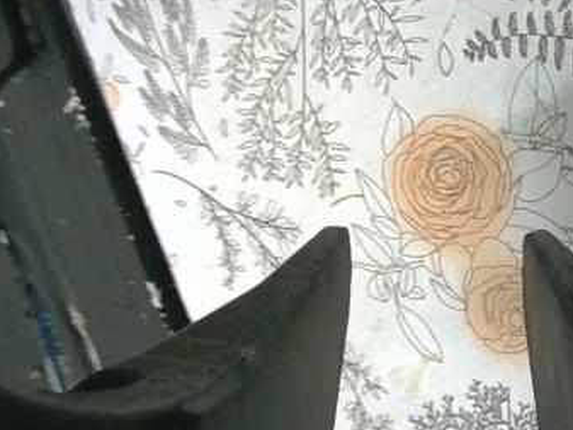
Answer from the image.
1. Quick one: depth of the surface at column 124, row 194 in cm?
Approximately 29.0 centimeters
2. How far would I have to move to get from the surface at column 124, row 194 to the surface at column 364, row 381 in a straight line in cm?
Approximately 11.5 centimeters
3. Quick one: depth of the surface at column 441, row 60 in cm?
Approximately 21.1 centimeters
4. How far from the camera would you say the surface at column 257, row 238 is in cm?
Approximately 25.8 centimeters
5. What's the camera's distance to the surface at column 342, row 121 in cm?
Approximately 23.3 centimeters
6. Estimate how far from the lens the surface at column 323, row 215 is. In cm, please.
Approximately 24.1 centimeters
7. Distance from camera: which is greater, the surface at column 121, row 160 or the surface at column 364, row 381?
The surface at column 121, row 160
